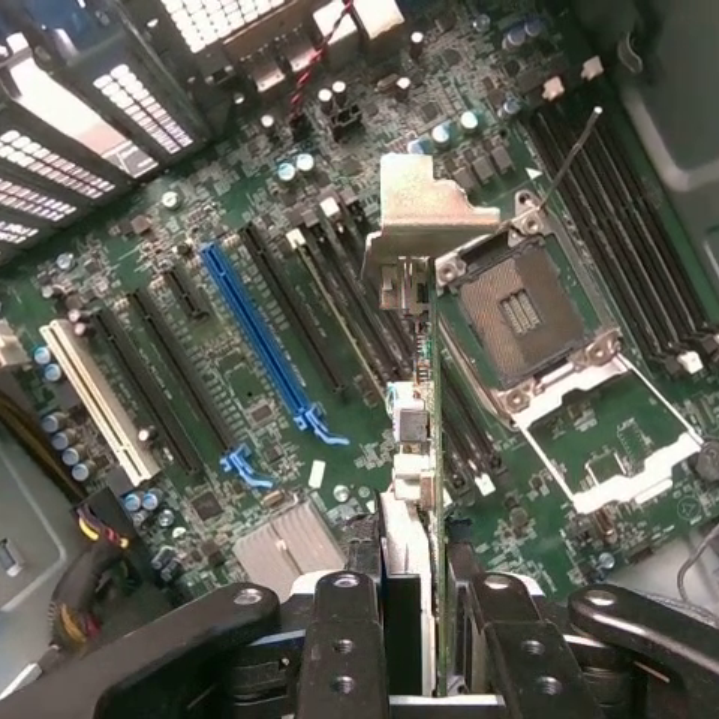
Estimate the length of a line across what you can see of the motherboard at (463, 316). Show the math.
Actual size ≈ 30.8 cm
Endpoints: (114, 492), (673, 212)
Apparent size = √((673 − 114)² + (492 − 212)²) = 625 px
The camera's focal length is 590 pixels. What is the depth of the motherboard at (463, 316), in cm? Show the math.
Distance from the camera = focal length × actual size / apparent size = 590 × 30.8 / 625 = 29.1 cm
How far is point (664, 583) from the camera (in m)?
0.31
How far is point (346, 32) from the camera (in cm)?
25.1
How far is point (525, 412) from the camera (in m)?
0.28
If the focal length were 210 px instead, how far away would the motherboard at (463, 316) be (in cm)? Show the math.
Distance from the camera = focal length × actual size / apparent size = 210 × 30.8 / 625 = 10.3 cm
